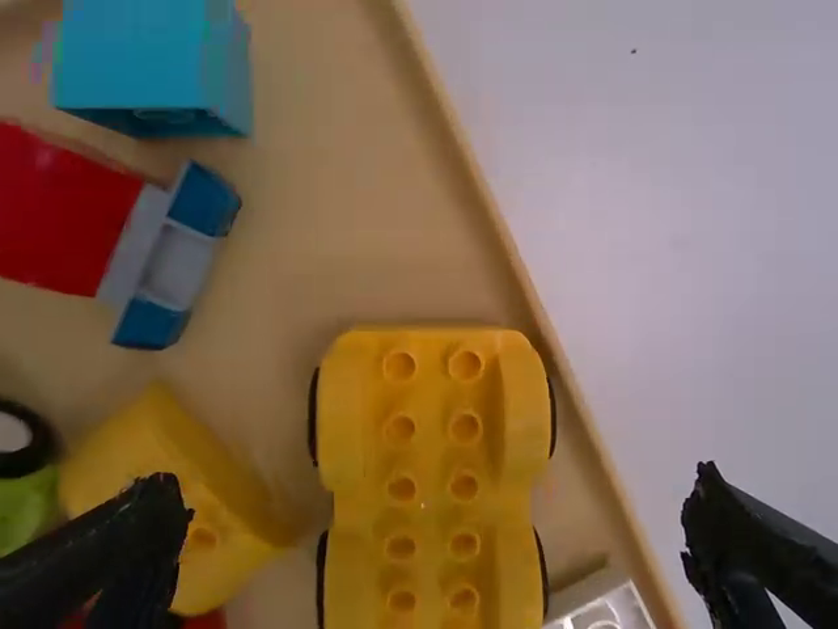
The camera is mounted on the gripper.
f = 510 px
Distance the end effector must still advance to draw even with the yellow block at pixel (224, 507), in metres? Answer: 0.028 m
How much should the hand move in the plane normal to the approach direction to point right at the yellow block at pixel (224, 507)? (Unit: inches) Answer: Left: 2.1 in / down: 1.2 in
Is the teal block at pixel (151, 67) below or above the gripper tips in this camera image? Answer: Above
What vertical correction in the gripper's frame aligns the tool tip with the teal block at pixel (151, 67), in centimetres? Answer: Up: 7.3 cm
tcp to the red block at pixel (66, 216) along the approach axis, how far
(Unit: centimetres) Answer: 4.4 cm
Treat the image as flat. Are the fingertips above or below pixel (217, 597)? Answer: Above
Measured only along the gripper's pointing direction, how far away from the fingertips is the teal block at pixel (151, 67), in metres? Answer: 0.049 m
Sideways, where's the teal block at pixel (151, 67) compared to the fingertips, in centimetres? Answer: Left: 5.9 cm
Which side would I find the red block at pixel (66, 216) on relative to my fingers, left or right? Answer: Left
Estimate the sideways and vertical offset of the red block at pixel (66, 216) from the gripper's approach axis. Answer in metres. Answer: Left: 0.084 m / up: 0.043 m
